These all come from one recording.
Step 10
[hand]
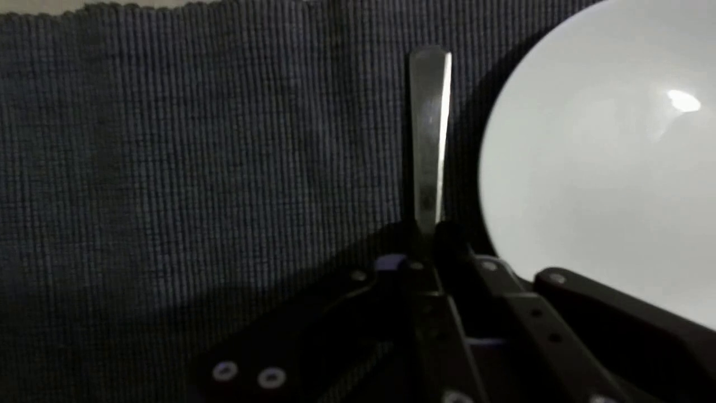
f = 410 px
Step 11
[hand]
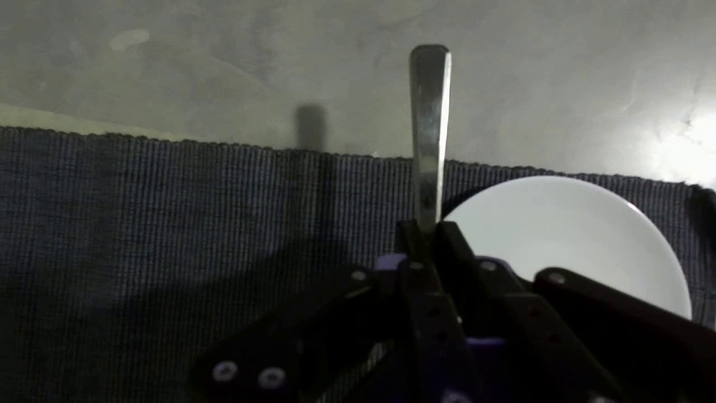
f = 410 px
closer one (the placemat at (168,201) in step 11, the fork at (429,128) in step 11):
The fork
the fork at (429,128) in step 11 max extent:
7.5 centimetres
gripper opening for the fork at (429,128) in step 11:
1.3 centimetres
